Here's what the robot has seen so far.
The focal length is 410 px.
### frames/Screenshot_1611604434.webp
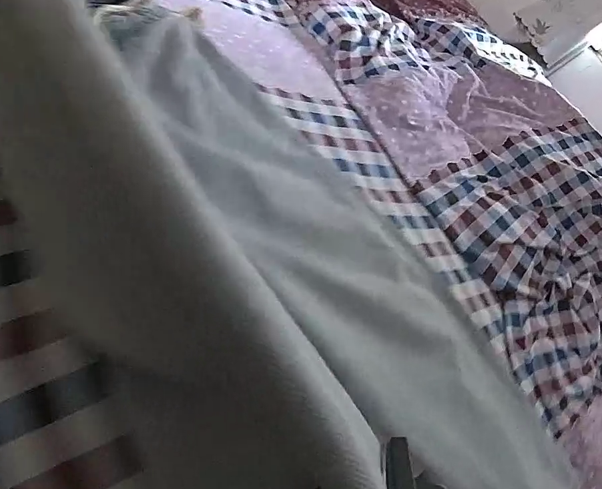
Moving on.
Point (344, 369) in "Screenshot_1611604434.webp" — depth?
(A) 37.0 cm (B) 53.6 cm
A
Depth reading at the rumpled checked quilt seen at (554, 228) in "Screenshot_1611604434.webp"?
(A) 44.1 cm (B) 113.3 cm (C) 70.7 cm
C
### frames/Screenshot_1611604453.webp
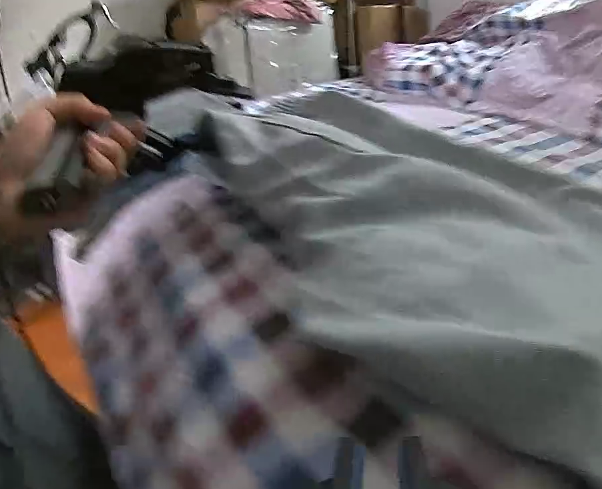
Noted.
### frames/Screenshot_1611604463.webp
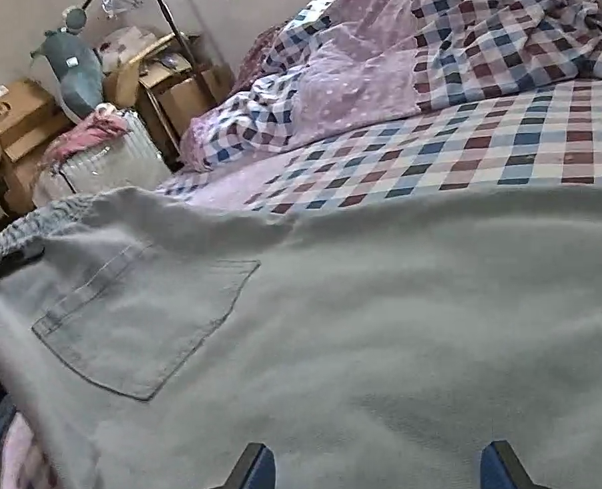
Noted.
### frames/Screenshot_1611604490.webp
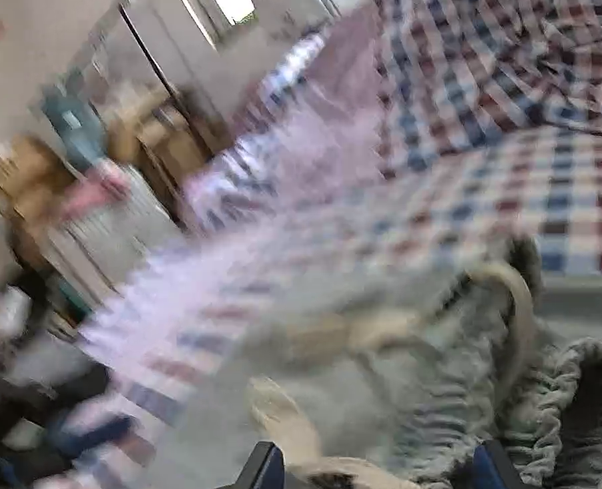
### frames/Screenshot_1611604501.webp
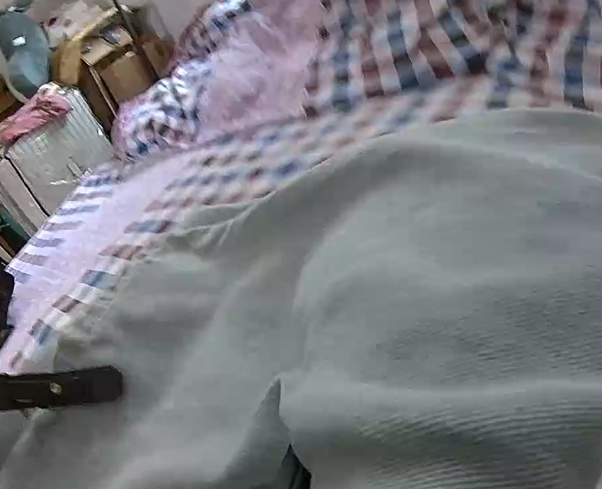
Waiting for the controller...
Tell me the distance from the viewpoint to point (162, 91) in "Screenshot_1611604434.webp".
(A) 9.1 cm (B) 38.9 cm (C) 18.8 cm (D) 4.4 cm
B
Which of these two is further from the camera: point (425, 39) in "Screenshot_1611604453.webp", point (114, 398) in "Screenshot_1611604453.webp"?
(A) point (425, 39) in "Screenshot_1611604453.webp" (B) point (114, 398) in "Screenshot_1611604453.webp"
A
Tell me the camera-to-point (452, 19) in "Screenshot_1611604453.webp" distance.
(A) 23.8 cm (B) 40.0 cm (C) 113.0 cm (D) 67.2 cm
C
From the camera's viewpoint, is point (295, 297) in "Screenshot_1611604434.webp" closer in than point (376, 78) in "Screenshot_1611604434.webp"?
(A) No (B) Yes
B
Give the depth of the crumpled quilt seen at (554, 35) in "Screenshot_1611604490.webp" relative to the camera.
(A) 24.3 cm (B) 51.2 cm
B
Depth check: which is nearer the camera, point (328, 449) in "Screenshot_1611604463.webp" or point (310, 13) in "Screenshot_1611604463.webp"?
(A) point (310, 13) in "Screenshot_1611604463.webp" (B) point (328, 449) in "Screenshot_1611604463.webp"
B
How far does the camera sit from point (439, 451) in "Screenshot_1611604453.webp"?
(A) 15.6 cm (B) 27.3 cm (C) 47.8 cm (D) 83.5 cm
A
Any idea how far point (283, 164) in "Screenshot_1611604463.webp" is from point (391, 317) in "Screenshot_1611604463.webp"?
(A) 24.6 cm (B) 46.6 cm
B
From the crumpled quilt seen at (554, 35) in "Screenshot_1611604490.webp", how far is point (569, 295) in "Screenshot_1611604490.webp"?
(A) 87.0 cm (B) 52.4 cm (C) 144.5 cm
B
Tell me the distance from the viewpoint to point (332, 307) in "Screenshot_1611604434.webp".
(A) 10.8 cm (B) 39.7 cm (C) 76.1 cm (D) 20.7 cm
B
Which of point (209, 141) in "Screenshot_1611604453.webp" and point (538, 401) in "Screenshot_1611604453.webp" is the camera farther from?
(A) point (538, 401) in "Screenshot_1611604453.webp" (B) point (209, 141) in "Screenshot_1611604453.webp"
B
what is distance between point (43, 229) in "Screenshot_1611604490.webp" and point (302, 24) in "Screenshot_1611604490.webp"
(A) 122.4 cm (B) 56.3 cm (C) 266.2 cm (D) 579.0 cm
A
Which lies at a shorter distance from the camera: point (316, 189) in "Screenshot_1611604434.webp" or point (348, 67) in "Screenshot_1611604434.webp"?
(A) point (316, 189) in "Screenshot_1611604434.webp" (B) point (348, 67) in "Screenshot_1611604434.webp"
A
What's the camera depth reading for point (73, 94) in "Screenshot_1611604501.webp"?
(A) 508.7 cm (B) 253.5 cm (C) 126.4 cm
C
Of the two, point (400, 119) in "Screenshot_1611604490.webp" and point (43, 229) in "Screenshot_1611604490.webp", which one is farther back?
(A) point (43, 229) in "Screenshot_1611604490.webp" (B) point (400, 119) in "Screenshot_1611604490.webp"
A
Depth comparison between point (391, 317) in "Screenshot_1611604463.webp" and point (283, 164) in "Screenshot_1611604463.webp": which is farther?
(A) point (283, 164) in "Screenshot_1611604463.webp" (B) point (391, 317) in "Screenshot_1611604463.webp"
A
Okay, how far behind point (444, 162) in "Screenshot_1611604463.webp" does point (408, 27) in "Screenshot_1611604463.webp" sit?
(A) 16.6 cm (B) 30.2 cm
B
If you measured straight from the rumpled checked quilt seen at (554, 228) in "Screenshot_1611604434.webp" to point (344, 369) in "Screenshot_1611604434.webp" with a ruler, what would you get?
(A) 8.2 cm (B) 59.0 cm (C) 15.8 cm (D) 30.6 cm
B
